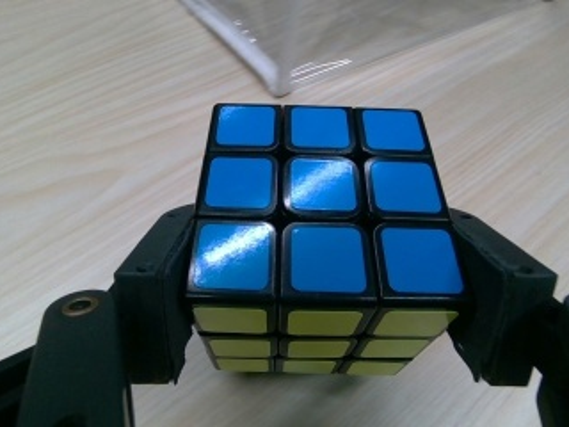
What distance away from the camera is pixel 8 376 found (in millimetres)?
57

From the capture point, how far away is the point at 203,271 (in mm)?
69

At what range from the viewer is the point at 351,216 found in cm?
7.6

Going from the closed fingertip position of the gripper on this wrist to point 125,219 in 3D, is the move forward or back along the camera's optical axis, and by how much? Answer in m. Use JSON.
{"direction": "forward", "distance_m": 0.047}

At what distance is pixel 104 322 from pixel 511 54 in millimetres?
283

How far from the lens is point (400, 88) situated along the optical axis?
0.221 metres

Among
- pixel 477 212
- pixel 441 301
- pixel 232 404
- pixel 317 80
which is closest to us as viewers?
pixel 441 301

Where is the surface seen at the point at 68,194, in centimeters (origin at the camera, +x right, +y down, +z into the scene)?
(-9.4, -0.8, 16.5)

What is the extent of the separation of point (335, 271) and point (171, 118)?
15.5 cm

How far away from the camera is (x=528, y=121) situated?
0.210 m

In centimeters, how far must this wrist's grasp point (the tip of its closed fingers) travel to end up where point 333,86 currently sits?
13.4

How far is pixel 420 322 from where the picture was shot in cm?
7.3

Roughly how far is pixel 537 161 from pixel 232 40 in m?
0.182

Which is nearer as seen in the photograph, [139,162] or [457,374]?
[457,374]

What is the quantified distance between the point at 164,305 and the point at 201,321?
1.2cm

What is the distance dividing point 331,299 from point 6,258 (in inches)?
5.50

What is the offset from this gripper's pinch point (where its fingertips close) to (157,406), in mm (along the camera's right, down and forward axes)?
(-49, 54, 7)

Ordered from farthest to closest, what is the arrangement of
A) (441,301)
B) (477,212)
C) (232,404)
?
(477,212)
(232,404)
(441,301)

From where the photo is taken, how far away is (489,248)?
0.227ft

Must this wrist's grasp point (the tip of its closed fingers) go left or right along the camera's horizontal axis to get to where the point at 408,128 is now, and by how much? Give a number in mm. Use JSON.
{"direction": "right", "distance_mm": 20}

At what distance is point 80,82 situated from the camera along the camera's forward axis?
0.208 meters

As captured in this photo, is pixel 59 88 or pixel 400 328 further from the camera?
pixel 59 88

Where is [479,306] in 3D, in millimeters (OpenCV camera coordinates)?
(35, 17, 69)

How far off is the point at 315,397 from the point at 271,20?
0.753 ft

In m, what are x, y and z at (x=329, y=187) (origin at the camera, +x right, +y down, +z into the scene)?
(0.009, -0.005, 0.080)

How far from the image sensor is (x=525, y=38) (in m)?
0.260

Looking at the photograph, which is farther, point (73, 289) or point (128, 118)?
point (128, 118)
